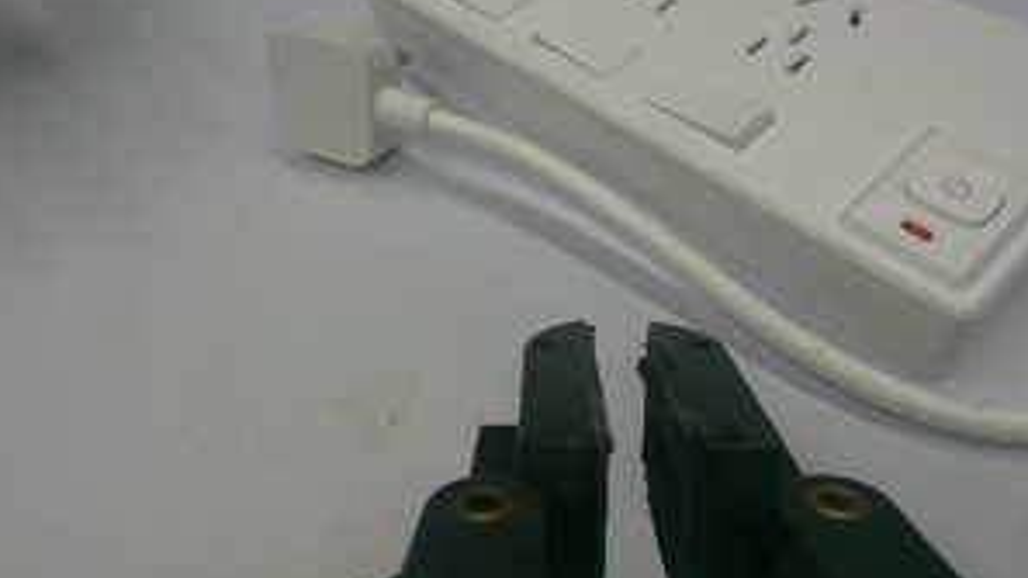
**Question:** How wide is the power button at pixel (950,185), for grasping purposes? No need to be exact.
**Answer:** 2 cm

**Question:** depth from camera for the power button at pixel (950,185)
No need to be exact.
**Answer:** 16 cm

**Question:** Give me the direct distance from the power strip at pixel (867,136) to the power button at pixel (950,185). No need to be exact.
**Answer:** 2 cm

